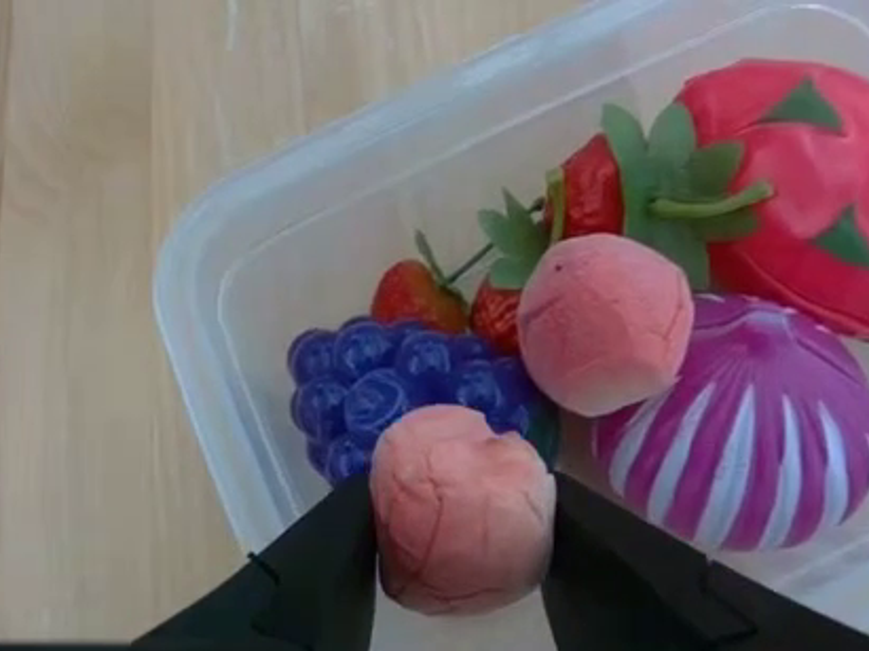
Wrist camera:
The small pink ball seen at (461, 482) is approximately 2.3 cm in width.
